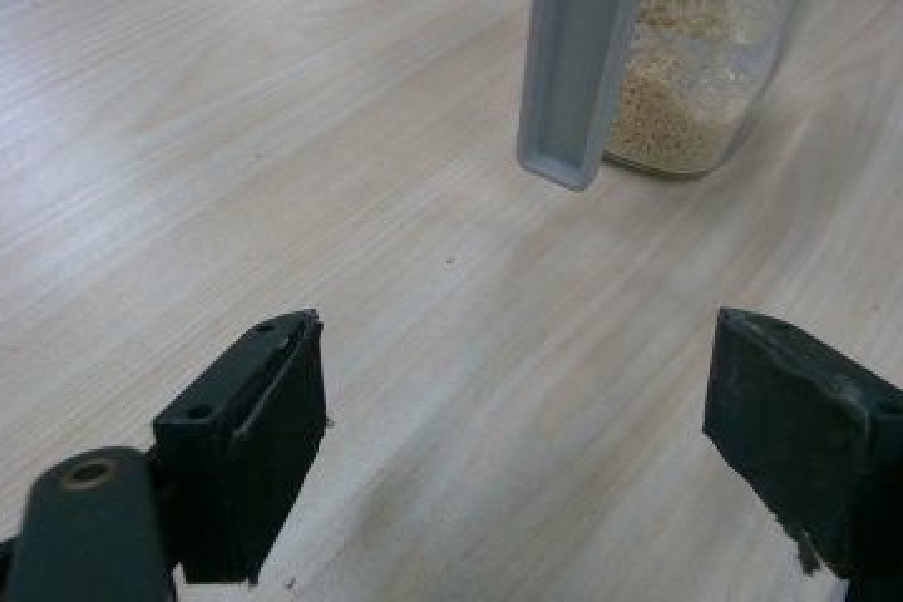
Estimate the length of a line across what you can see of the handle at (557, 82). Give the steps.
Real size ≈ 2.2 cm
Edges: (525, 75), (616, 97)
Apparent size = √((616 − 525)² + (97 − 75)²) = 94 px
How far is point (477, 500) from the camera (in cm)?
12.3
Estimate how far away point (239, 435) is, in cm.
6.6
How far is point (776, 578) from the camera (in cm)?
11.3
